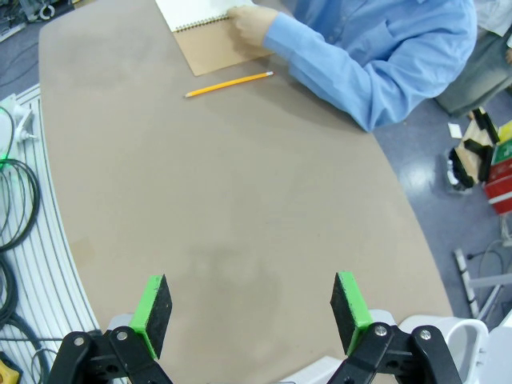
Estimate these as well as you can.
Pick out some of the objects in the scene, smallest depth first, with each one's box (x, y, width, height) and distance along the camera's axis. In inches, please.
black cable: [0, 159, 41, 94]; 21.1 in
red box: [484, 158, 28, 56]; 61.9 in
white card: [448, 123, 14, 16]; 69.3 in

